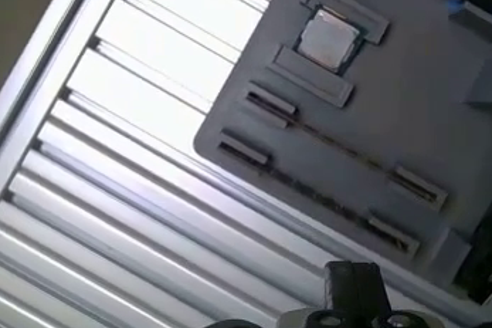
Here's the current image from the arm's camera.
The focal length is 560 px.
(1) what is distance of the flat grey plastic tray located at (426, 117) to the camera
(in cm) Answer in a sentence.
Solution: In camera coordinates, the flat grey plastic tray located at (426, 117) has a depth of 36.9 centimetres.
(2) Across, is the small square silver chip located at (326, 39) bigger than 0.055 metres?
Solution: no
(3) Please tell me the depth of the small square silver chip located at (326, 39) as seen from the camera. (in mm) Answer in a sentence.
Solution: From the viewpoint of this photo, the small square silver chip located at (326, 39) is 360 millimetres away.
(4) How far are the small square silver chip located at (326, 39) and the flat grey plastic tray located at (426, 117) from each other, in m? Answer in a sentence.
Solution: From the small square silver chip located at (326, 39) to the flat grey plastic tray located at (426, 117) it is 0.083 metres.
